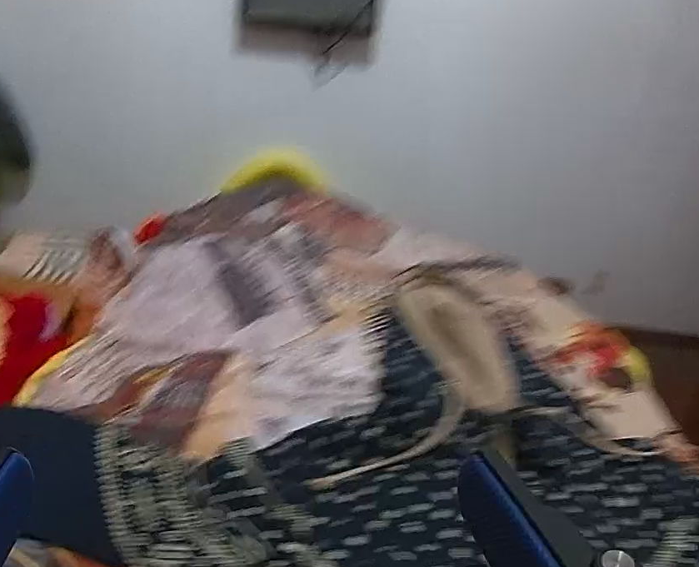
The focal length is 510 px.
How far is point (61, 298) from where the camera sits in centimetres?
78.0

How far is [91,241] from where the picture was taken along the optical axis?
3.301 ft

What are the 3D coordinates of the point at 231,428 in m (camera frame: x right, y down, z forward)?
(-0.119, 0.150, 0.505)

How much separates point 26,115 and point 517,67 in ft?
5.357

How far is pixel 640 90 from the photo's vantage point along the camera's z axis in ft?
5.123

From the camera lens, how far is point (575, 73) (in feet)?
5.021

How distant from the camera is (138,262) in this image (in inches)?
29.05

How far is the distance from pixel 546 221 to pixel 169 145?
4.359 feet

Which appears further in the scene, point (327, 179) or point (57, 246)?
point (327, 179)

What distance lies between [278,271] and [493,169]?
3.772 feet

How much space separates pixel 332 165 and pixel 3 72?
3.801ft

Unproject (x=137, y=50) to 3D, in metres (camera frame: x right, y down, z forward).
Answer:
(-0.620, -0.736, 1.369)

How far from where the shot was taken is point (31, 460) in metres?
0.341

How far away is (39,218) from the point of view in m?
1.565

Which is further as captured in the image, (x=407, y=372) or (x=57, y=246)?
(x=57, y=246)

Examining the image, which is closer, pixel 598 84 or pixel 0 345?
pixel 0 345

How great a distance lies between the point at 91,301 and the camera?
83.3cm

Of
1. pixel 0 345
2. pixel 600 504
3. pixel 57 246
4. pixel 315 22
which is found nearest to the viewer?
pixel 600 504

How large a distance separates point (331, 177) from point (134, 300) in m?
1.067

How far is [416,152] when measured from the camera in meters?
1.623

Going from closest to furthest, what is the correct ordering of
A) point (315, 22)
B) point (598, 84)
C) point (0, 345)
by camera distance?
point (0, 345), point (315, 22), point (598, 84)

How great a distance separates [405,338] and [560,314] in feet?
1.117

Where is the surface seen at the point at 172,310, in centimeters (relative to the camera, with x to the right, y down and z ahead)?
(-23.6, 3.5, 65.5)
